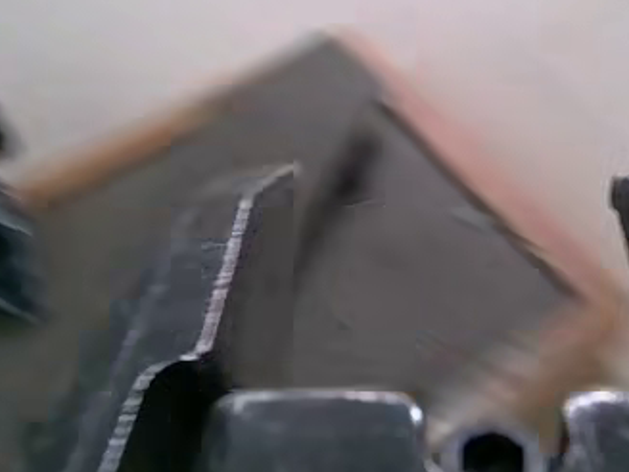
Say the depth of the surface at (447, 112). Answer in cm. Return JSON.
=> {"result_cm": 21.6}
what depth is the surface at (417, 384) at
Answer in cm. Return JSON.
=> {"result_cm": 18.2}
If I'm looking through this camera, how far away is the surface at (363, 298)? Answer in cm. Return JSON.
=> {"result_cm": 19.6}
